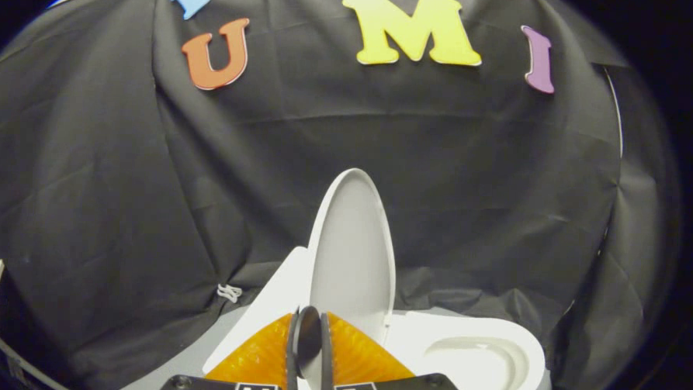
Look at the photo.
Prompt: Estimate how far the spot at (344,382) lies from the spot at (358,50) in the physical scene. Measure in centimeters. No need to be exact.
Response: 75 cm

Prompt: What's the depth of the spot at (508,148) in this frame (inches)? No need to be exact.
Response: 23 in

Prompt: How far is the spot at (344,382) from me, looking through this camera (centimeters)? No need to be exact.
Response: 7 cm

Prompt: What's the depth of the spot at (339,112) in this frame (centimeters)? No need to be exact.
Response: 69 cm

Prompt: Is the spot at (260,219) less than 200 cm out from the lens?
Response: yes

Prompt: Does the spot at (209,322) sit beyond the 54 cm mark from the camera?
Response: yes

